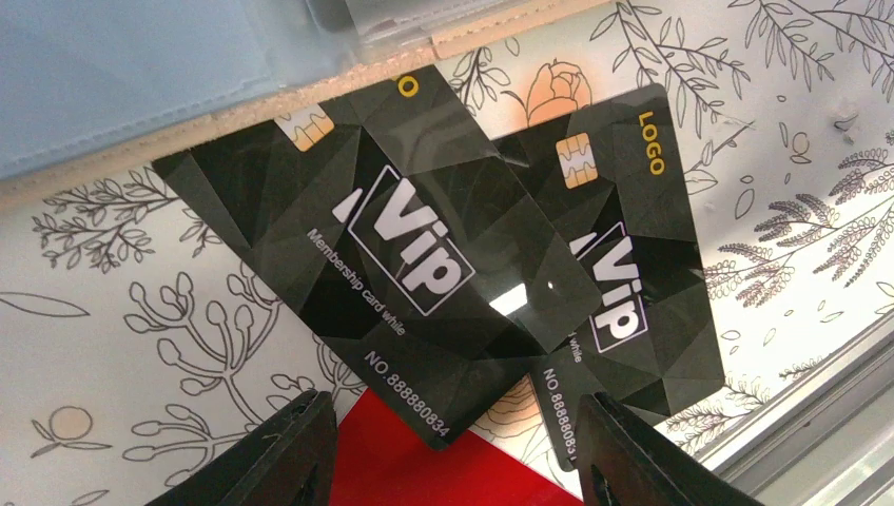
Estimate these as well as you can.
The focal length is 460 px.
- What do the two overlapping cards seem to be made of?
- They seem to be made of glossy plastic.
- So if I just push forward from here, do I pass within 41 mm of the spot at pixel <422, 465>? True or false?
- True.
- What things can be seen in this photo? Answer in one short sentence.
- There are two black VIP cards, a flat red object, part of a pale blue object with a tan edge, a surface printed with plants, and two dark gripper fingers.
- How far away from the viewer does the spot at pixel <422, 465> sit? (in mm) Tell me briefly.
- Maybe 105 mm.
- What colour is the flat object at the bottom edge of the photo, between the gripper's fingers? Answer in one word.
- Red
